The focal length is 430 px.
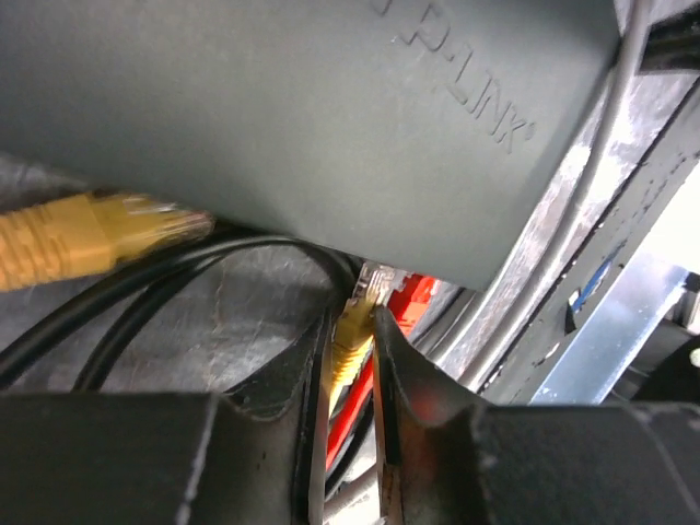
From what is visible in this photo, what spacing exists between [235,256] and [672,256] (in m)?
0.58

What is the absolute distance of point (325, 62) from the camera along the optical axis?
0.07 m

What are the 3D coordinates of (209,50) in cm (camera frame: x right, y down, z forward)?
(-2.1, -3.1, 6.2)

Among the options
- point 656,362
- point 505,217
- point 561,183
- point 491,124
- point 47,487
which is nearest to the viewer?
point 47,487

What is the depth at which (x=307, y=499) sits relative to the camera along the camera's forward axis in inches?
2.67

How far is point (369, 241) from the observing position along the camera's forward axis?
0.11 m

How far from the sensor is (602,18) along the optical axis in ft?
0.41

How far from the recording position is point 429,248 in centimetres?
12.5

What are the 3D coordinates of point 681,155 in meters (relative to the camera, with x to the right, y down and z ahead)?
(0.260, -0.087, 0.338)

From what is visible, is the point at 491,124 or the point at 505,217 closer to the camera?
the point at 491,124

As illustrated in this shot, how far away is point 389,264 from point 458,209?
0.03 metres

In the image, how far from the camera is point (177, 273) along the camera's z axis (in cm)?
9.8

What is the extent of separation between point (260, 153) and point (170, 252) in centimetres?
3.3

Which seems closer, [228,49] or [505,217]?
[228,49]

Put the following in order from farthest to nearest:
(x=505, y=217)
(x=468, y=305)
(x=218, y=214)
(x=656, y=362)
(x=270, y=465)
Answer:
(x=656, y=362) → (x=468, y=305) → (x=505, y=217) → (x=218, y=214) → (x=270, y=465)

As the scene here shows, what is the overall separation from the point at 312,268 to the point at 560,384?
40.7 cm

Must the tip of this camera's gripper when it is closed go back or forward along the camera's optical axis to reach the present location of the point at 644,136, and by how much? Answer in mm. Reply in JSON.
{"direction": "forward", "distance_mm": 129}

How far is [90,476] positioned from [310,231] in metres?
0.07

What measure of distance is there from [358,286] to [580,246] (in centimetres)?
22.5

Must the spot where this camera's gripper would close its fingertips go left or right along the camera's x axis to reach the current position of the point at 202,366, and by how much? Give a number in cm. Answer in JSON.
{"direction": "left", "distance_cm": 4.4}

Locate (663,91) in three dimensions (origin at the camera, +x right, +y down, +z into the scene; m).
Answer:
(0.189, -0.106, 0.261)

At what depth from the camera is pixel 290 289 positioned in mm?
136

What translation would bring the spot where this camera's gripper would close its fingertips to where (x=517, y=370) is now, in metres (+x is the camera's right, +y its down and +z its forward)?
(0.127, 0.064, 0.183)

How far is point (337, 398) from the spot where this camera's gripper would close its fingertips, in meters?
0.03

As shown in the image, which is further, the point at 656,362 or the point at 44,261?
the point at 656,362

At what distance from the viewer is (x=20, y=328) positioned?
89mm

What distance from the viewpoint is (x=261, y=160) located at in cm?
7.5
